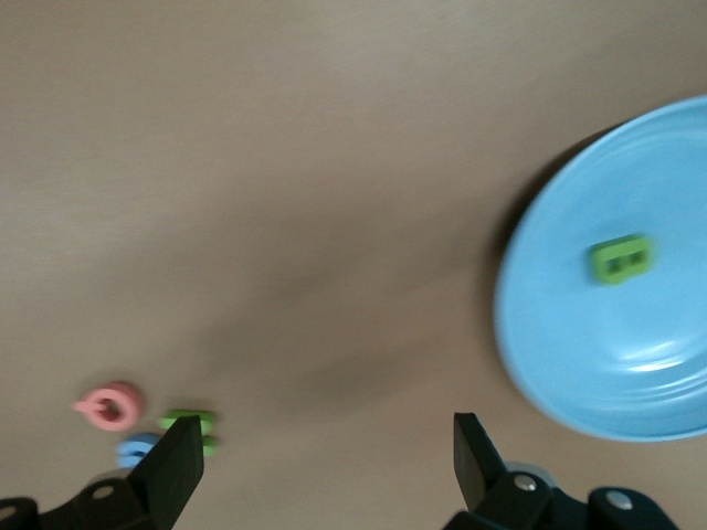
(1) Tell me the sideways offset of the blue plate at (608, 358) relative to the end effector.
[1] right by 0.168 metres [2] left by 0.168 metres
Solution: 1
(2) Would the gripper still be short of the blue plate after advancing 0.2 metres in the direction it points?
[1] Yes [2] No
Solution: 2
